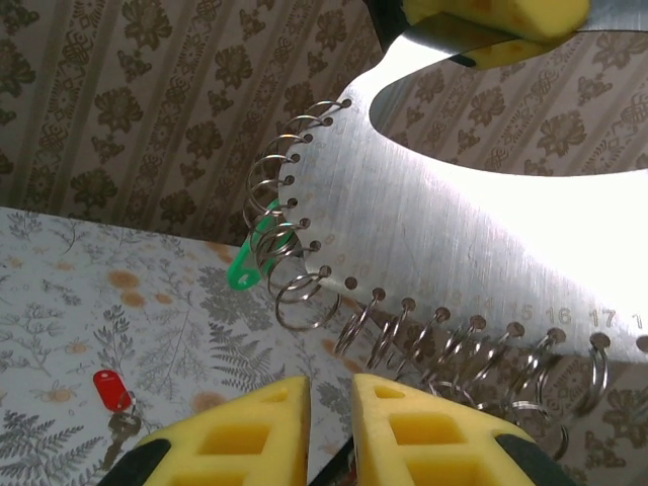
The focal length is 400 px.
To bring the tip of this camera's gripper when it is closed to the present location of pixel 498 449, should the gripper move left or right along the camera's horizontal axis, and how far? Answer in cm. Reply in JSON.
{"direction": "right", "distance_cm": 2.5}

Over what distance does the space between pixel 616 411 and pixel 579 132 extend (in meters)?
0.382

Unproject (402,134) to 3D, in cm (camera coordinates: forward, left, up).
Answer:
(82.2, -15.7, 22.6)

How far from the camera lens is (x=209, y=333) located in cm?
48.9

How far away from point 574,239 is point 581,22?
73mm

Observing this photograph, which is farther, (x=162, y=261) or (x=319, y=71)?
(x=319, y=71)

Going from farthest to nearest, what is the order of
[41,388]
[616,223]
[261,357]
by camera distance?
[261,357], [41,388], [616,223]

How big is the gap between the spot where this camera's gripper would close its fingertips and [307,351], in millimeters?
479

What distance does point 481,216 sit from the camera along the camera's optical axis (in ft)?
0.381

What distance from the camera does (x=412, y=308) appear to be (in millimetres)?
115

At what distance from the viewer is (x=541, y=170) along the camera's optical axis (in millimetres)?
607

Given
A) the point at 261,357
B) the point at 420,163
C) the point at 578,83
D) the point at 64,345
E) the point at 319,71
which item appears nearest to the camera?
the point at 420,163

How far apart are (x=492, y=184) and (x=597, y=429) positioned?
54.7cm

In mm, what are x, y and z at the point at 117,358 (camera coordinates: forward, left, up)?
(389, 207, -115)

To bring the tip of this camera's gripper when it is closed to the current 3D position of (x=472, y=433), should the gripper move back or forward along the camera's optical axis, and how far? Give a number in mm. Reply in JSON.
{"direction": "back", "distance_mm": 29}

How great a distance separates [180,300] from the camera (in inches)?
20.58

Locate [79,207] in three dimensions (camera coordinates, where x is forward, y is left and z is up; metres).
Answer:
(0.646, 0.408, 0.059)

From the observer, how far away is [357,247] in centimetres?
12.6

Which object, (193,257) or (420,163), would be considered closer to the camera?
(420,163)

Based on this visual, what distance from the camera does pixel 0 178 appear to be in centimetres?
56.9

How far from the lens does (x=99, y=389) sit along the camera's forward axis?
1.141 ft

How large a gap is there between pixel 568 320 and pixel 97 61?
0.662 metres

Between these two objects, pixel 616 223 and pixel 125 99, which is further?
pixel 125 99

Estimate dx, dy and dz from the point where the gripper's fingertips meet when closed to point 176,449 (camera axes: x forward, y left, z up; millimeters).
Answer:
(-31, 25, 3)

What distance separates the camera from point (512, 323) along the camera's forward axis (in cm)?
10.5

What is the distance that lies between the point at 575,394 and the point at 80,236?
705 millimetres

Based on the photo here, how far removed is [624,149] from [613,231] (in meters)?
0.552
